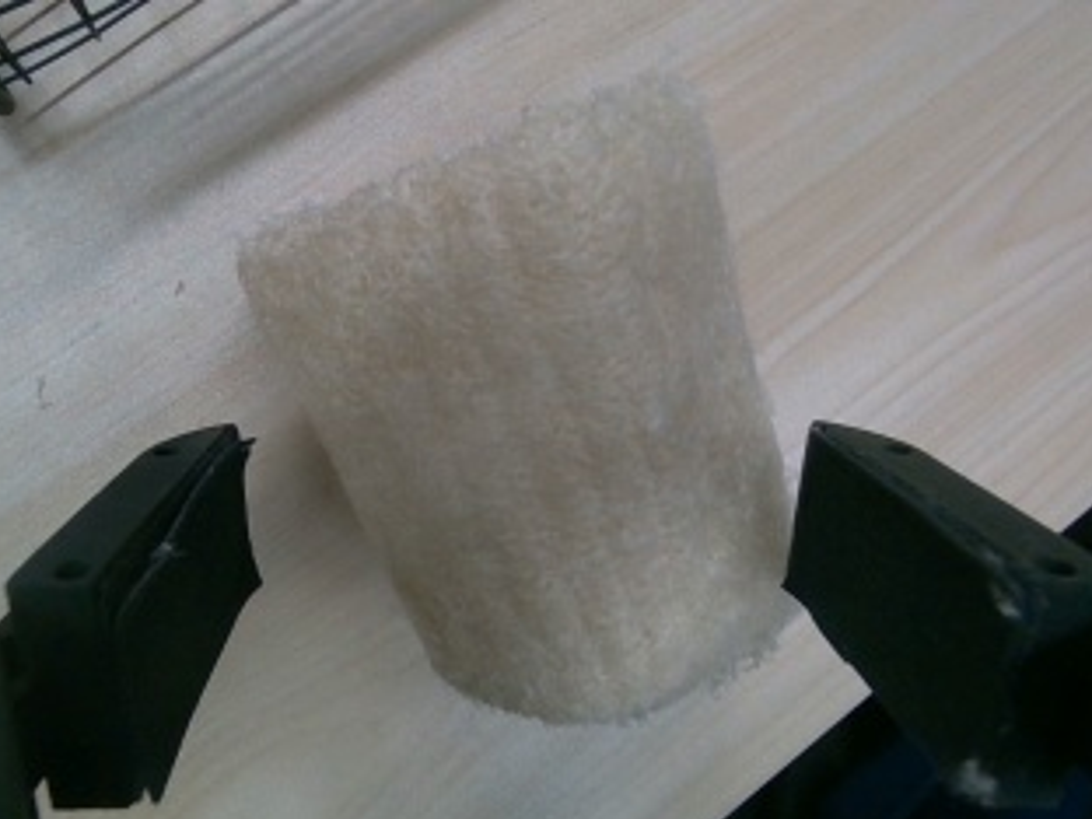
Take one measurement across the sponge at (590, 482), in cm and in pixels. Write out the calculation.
Actual size ≈ 7.2 cm
Endpoints: (451, 160), (682, 693)
Apparent size = √((682 − 451)² + (693 − 160)²) = 581 px
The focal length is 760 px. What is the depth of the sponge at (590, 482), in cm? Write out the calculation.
Depth = focal length × actual size / apparent size = 760 × 7.2 / 581 = 9.4 cm
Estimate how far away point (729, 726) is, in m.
0.173
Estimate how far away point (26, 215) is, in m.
0.127
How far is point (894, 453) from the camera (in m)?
0.086
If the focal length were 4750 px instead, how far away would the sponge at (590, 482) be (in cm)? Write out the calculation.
Depth = focal length × actual size / apparent size = 4750 × 7.2 / 581 = 58.9 cm
